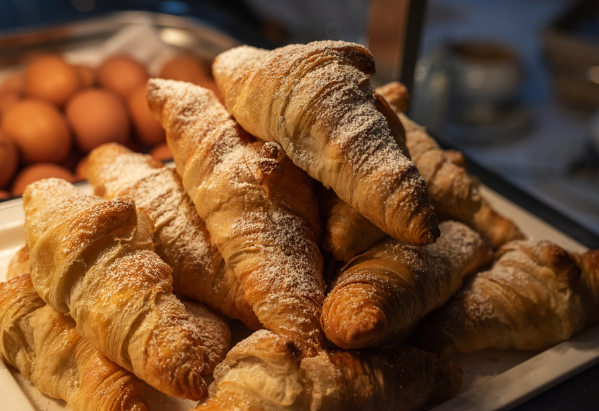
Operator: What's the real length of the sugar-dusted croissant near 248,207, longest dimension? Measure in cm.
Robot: Roughly 15.5 centimeters.
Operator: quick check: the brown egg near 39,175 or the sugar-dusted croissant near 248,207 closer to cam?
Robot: The sugar-dusted croissant.
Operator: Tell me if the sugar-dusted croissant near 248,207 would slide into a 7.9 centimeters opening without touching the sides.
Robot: Yes.
